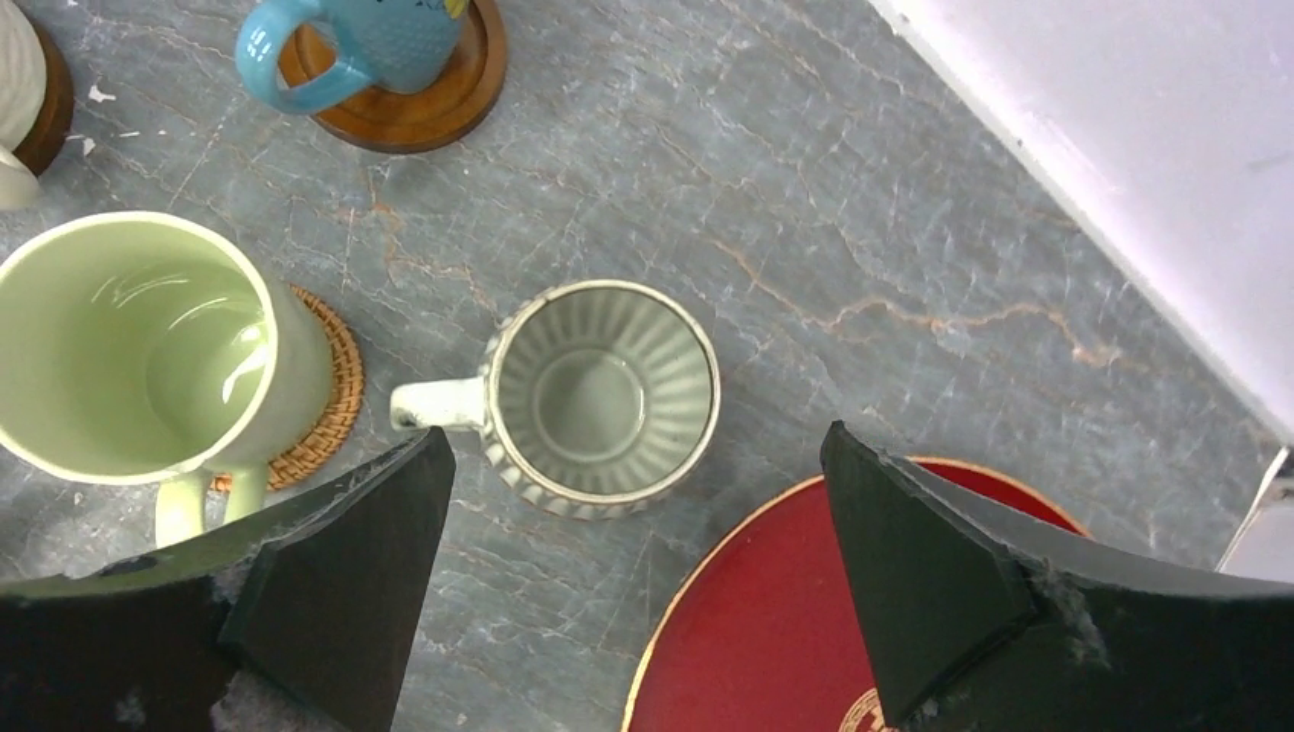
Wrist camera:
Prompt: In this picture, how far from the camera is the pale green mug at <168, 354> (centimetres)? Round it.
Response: 28

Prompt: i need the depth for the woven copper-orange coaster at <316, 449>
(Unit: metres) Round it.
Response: 0.30

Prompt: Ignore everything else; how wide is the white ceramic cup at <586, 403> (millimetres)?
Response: 94

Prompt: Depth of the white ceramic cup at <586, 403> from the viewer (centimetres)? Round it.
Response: 32

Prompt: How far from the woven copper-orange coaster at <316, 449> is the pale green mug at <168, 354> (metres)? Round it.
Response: 0.07

